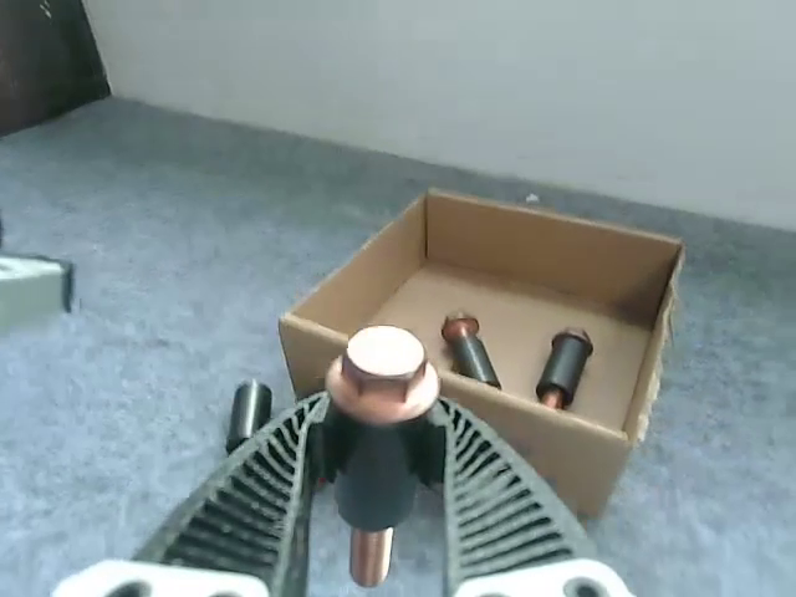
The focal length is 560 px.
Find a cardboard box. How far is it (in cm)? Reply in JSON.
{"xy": [537, 274], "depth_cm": 34.7}
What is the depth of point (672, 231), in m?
0.407
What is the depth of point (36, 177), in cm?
51.2
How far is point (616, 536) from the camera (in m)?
0.219
